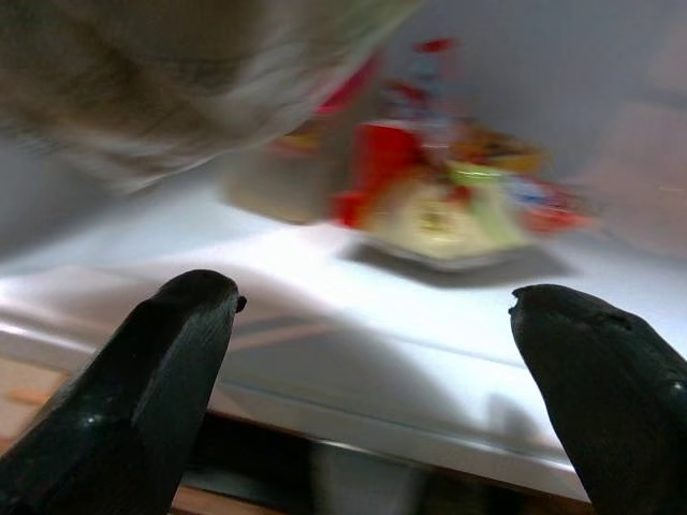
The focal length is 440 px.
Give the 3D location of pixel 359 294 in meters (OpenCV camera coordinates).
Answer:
(0.006, 0.017, 0.181)

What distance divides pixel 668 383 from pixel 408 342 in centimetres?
10.8

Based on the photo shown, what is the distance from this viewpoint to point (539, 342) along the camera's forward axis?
0.300 ft

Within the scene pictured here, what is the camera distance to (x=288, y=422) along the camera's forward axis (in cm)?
16.2

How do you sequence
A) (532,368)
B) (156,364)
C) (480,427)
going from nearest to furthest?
1. (156,364)
2. (532,368)
3. (480,427)

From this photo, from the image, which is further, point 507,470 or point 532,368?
point 507,470

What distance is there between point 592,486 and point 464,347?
91 millimetres

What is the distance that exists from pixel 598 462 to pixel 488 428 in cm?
7.9

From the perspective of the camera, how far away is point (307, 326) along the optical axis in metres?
0.17

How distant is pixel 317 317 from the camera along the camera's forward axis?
170 mm

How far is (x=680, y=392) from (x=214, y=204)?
191 millimetres

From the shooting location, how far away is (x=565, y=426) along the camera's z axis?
0.08 m

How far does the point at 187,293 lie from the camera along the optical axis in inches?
3.20

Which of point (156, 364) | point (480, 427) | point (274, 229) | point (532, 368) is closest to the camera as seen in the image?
point (156, 364)

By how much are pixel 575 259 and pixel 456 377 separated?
100 mm

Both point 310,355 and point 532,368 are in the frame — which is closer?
point 532,368

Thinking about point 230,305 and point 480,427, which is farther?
point 480,427

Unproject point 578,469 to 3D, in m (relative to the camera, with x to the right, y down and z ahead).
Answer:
(0.044, 0.040, 0.080)

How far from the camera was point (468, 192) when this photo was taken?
0.578ft

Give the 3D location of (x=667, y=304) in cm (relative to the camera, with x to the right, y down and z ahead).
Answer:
(14.8, 2.3, 19.6)

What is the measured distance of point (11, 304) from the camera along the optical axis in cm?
15.7

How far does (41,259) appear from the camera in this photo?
0.17 meters
